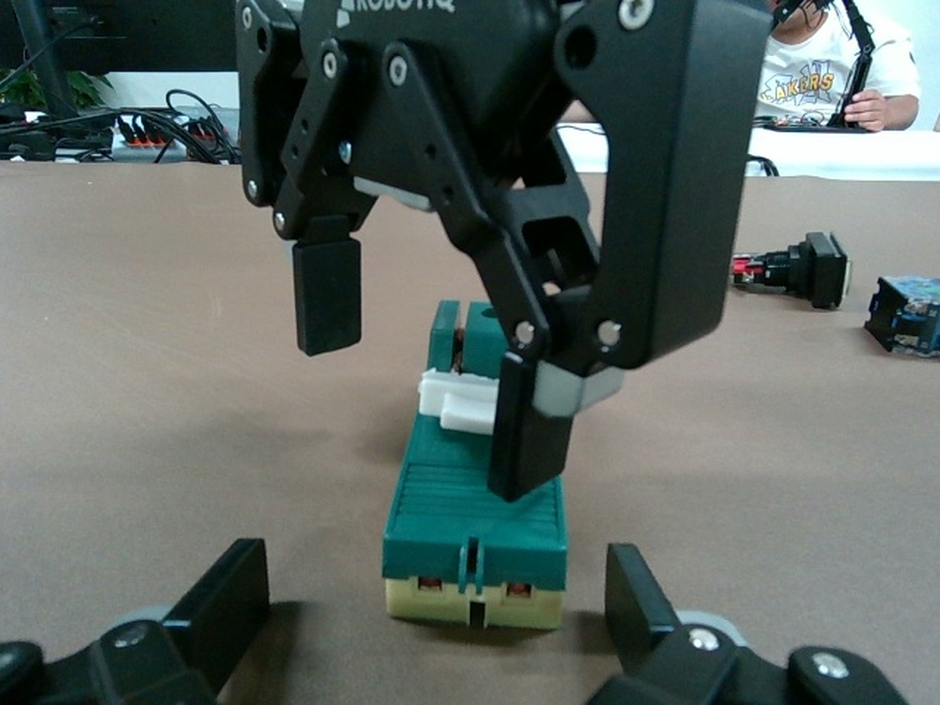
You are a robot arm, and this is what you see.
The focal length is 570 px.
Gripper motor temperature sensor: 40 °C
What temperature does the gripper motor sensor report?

The gripper motor temperature sensor reports 40 °C.

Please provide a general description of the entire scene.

A black robotic gripper is positioned above a green and cream device with a white piece on top, which rests on a brown work surface. Two further black gripper fingers extend into view from the bottom edge, and two small dark components lie on the right side of the surface. In the background, there are tangled cables, some green leaves and a partly visible person.

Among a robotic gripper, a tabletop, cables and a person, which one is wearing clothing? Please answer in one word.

Person

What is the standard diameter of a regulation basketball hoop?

A regulation basketball hoop has an inside diameter of 18 inches, or approximately 46 centimetres.

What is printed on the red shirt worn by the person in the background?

The shirt is white rather than red, and it bears lettering that appears to read "Lakers".

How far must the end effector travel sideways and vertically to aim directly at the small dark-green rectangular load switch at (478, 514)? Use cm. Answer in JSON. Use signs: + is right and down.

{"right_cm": 1.1, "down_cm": -2.7}

